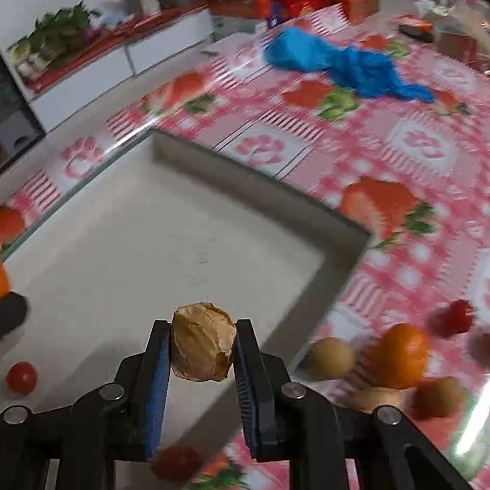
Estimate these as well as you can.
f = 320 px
- If the image were rotated 180 degrees, which side of the walnut would the red tomato at (454, 318) be on, left or right?
- Left
- If the arm slides the walnut to the left in the image, does that move it away from or toward the red tomato at (454, 318)?
- Away from
- Suppose a radar at the camera lens pinged once. Would the echo off the walnut arrive after the echo off the red tomato at (454, 318)?
- No
- If a depth cutoff kept only the closer of the walnut and the red tomato at (454, 318), would the walnut be cut out?
- No
